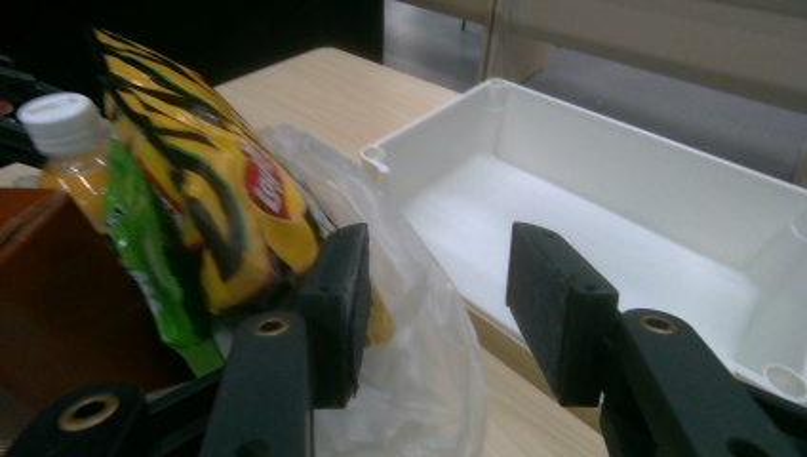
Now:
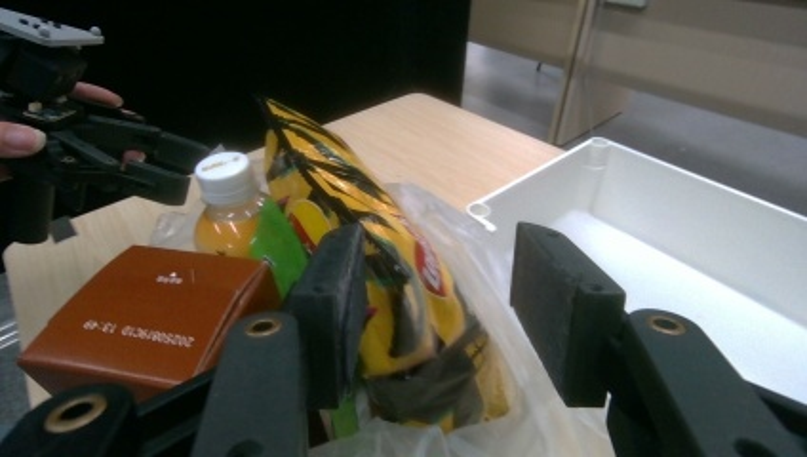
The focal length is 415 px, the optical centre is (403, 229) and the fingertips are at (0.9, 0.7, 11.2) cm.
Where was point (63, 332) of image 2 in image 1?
out of view
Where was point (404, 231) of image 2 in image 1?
[235, 152]
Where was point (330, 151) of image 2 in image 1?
[166, 80]
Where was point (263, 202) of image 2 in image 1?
[112, 148]
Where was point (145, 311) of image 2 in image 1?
out of view
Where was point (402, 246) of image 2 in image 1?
[221, 163]
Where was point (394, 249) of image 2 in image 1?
[206, 164]
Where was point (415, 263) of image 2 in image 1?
[243, 182]
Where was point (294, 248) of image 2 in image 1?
[142, 192]
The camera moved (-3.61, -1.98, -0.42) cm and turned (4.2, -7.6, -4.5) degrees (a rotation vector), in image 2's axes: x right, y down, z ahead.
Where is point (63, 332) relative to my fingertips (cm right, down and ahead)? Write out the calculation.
Same point in image 1: out of view, so can't triangulate
Depth ≈ 11.3 cm
Right of the camera = (x - centre x) · depth / focal length = (63 - 403) · 11.3 / 415 = -9.3 cm
Down from the camera = (y - centre y) · depth / focal length = (332 - 229) · 11.3 / 415 = 2.8 cm
From the fingertips = (right, down, depth) - fingertips = (-9.3, 2.8, 11.3) - (0.9, 0.7, 11.2) = (-10.2, 2.1, 0.1) cm
If I closed now, would that point be between the fingertips? no
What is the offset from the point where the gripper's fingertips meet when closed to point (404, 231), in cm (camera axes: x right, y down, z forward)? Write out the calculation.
Same point in image 1: (235, 152)
Lens distortion: small
Without the rotation = (235, 152) rotated by (-4.2, 7.6, 4.5) degrees = (303, 176)
Parallax in x = 303 - 404 = -101 px
Pixels from centre = 303 - 403 = -100 px
Depth = (focal length · move right - pixels from centre · move ahead) / parallax = (415 · (-3.61) - (-100) · (-0.42)) / (-101) = (-1498.15 - 42) / (-101) = -1540.15 / (-101) = 15.2 cm
Right of the camera = (x - centre x) · depth / focal length = (404 - 403) · 15.2 / 415 = 0.0 cm
Down from the camera = (y - centre y) · depth / focal length = (231 - 229) · 15.2 / 415 = 0.1 cm
From the fingertips = (right, down, depth) - fingertips = (0.0, 0.1, 15.2) - (0.9, 0.7, 11.2) = (-0.9, -0.6, 4.0) cm
If I closed now, would that point be between the fingertips? no
